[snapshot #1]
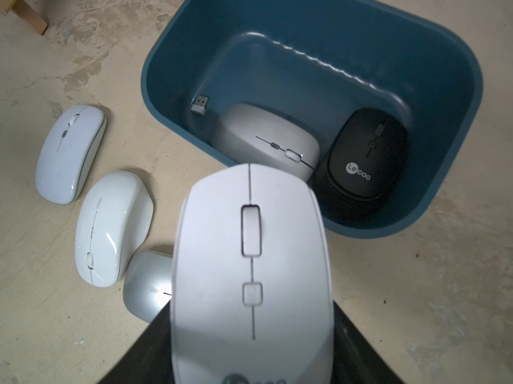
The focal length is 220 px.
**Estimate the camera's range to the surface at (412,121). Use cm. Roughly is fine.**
21cm

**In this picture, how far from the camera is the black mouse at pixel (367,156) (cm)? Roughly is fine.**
19cm

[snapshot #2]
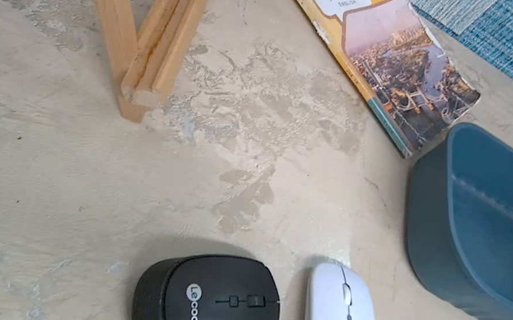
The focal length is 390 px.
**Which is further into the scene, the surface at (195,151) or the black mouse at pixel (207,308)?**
the surface at (195,151)

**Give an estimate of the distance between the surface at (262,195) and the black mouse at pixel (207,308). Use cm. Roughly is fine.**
10cm

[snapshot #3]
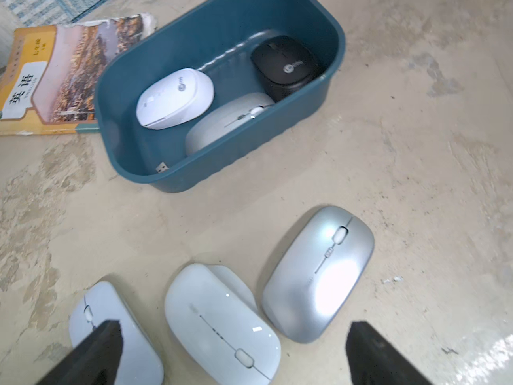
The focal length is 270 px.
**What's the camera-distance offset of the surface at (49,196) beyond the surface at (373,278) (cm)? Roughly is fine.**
8cm

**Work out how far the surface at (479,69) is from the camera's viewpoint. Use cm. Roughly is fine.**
27cm

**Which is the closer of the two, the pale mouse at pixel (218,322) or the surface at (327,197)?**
the pale mouse at pixel (218,322)

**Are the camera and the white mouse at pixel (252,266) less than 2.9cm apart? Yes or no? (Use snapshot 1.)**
no

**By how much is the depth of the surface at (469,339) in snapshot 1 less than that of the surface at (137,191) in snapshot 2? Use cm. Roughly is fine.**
10cm

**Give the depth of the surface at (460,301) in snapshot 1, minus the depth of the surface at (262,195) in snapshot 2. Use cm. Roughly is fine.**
-13cm

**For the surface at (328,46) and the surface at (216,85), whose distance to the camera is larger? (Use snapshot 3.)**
the surface at (216,85)

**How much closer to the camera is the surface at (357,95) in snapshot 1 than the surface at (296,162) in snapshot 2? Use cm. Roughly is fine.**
12cm

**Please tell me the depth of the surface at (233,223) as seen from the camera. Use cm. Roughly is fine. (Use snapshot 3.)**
26cm

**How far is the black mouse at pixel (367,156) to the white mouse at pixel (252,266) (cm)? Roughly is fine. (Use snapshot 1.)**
16cm

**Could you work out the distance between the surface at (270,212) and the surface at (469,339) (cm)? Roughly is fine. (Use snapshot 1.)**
22cm

